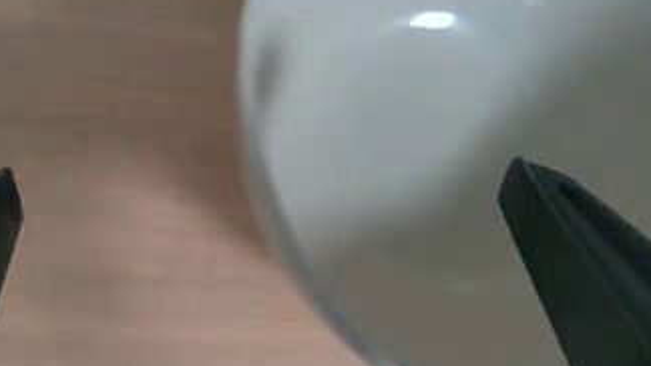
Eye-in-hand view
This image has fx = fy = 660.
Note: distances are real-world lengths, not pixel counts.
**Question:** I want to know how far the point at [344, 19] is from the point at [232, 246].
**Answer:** The segment joining the point at [344, 19] and the point at [232, 246] has a length of 3.0 inches.

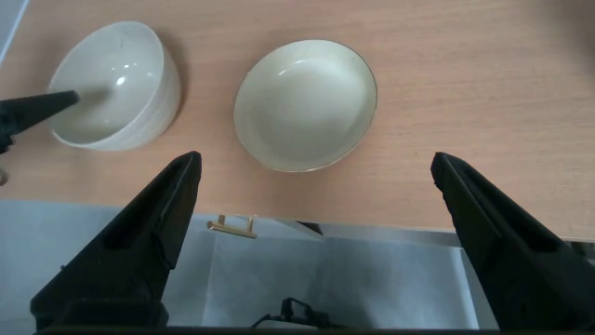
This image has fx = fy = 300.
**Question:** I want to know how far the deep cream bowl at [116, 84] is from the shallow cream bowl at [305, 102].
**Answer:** The segment joining the deep cream bowl at [116, 84] and the shallow cream bowl at [305, 102] has a length of 10.2 inches.

